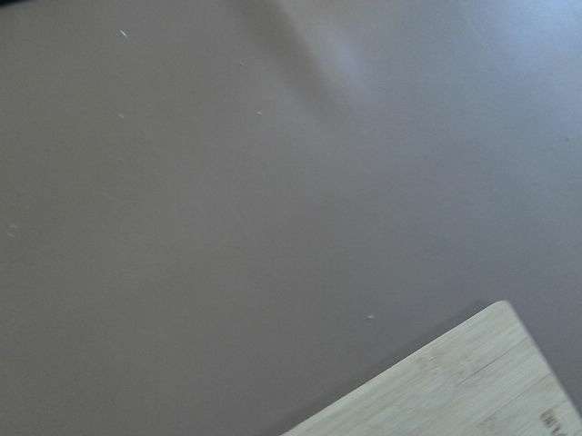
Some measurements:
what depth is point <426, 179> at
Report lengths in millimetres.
Approximately 396 mm.
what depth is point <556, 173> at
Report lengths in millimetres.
Approximately 415 mm.
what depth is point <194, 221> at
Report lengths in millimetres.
Approximately 357 mm.
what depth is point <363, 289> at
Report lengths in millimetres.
Approximately 354 mm.
